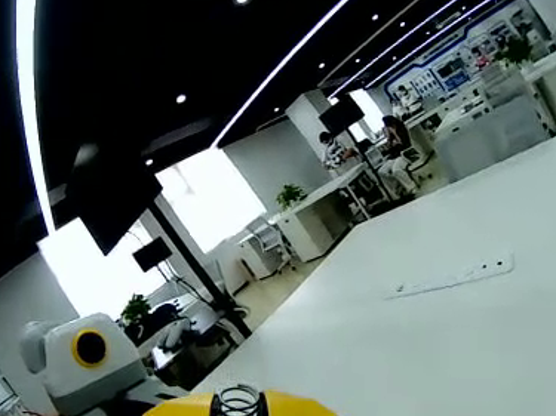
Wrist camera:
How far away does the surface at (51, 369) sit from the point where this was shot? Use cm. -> 14.4
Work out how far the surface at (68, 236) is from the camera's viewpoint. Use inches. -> 155.2
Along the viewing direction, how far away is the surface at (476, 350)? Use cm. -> 32.2
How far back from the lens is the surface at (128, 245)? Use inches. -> 173.0
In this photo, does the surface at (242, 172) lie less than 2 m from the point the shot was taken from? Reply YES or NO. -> NO
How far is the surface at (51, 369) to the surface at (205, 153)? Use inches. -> 230.5
